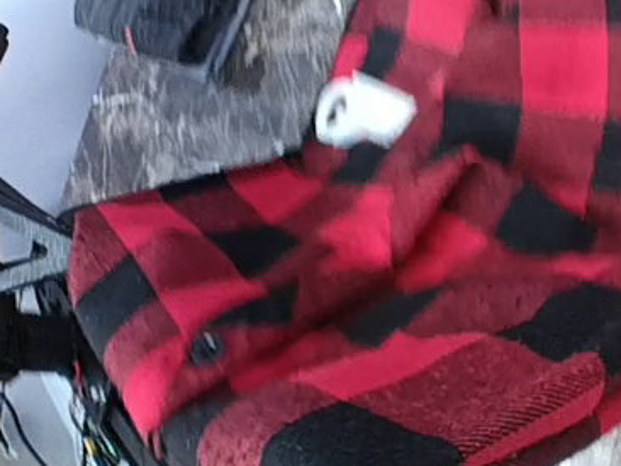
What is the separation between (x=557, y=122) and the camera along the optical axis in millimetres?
230

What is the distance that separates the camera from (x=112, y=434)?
0.487m

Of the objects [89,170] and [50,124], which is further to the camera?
[50,124]

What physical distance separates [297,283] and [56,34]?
57.3cm

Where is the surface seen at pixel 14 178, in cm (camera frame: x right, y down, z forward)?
(-37.4, -6.9, 66.9)

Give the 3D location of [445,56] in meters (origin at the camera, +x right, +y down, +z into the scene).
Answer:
(0.067, -0.090, 0.279)

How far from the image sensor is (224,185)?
1.018 ft

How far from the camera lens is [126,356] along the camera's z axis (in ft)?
0.641

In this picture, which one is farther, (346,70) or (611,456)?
(346,70)

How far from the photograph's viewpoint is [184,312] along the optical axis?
20.7 cm

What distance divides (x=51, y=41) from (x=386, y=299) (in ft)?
1.965

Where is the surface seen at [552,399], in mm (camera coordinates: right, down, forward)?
(48, 34, 107)

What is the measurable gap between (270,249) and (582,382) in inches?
6.24

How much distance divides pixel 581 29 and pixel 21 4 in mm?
617

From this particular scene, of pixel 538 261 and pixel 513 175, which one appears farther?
pixel 513 175

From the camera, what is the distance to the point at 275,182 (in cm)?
31.4

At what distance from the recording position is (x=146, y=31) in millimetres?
450

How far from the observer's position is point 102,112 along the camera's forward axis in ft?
2.018

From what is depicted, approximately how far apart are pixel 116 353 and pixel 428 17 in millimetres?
223

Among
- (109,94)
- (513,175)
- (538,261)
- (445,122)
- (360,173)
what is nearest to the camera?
(538,261)

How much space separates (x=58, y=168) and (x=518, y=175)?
2.045 ft

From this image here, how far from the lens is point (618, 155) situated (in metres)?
0.211

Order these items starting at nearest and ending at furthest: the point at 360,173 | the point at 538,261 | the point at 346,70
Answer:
1. the point at 538,261
2. the point at 360,173
3. the point at 346,70
